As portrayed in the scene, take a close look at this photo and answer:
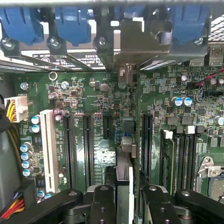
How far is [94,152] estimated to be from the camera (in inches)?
7.86

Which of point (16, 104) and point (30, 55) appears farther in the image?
point (16, 104)

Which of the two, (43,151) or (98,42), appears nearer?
(98,42)

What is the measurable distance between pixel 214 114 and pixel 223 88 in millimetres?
28

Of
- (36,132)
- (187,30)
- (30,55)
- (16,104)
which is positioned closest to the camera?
(187,30)

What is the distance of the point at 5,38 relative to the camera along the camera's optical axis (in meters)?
0.078

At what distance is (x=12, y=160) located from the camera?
0.644 feet

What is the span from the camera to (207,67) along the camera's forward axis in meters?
0.182

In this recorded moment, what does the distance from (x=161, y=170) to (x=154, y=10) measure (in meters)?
0.167

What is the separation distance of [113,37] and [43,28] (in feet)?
0.093

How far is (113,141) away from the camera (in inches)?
7.79

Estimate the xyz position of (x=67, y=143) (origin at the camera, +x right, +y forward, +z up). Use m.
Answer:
(-0.048, 0.198, -0.033)

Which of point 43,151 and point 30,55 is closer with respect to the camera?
point 30,55

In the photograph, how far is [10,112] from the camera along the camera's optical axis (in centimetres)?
16.6

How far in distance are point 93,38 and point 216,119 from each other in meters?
0.168

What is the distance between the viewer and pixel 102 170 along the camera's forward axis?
202 millimetres

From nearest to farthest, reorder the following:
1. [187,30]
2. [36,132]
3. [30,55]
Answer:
[187,30]
[30,55]
[36,132]

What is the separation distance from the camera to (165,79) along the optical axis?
7.40 inches

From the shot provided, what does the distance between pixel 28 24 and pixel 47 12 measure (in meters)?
0.010

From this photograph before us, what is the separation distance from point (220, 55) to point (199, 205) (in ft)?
0.454

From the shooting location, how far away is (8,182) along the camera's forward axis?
0.187 m

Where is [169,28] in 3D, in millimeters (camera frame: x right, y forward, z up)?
(22, 72, 32)

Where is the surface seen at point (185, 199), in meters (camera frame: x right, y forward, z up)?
(0.038, 0.094, -0.045)
